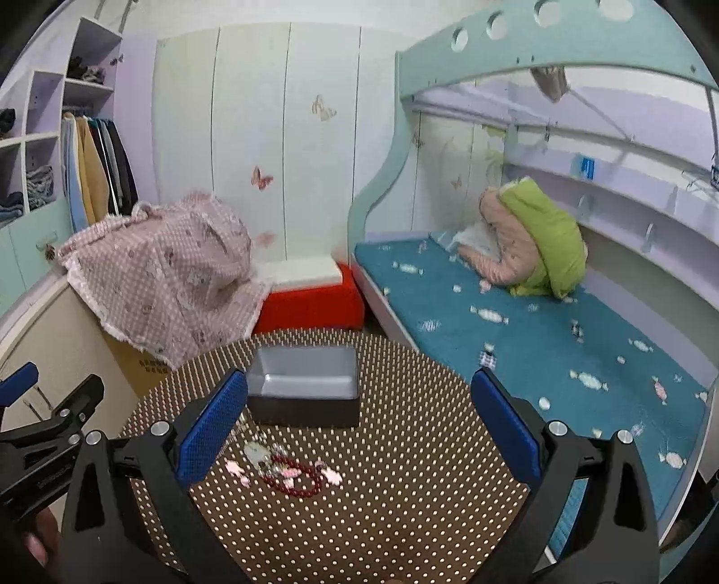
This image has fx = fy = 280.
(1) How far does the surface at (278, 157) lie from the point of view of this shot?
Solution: It's 132.1 centimetres away.
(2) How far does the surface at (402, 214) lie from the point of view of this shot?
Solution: It's 167.2 centimetres away.
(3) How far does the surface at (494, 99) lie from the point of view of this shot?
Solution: It's 103.5 centimetres away.
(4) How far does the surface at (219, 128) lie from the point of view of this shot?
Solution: It's 113.9 centimetres away.
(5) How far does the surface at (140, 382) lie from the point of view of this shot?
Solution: It's 90.5 centimetres away.
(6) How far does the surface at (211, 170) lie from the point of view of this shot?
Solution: It's 123.5 centimetres away.
